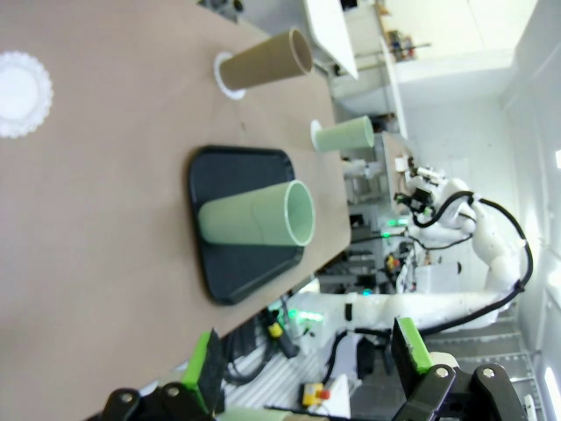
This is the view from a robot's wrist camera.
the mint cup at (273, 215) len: 170 millimetres
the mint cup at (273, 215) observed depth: 391 millimetres
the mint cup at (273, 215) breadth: 72 millimetres
